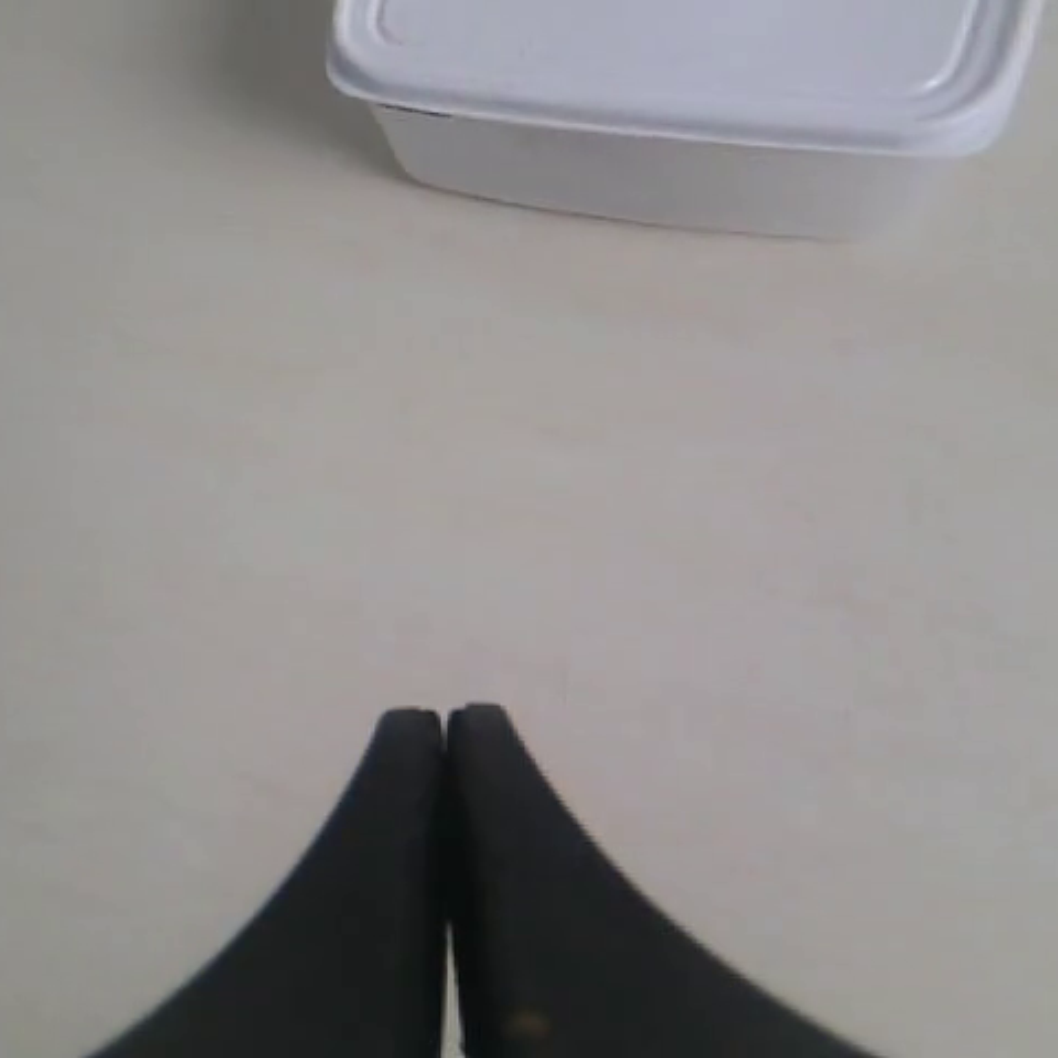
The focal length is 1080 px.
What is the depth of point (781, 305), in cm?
35.2
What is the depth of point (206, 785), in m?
0.342
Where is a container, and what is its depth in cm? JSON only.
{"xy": [684, 102], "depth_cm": 30.7}
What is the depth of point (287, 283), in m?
0.398
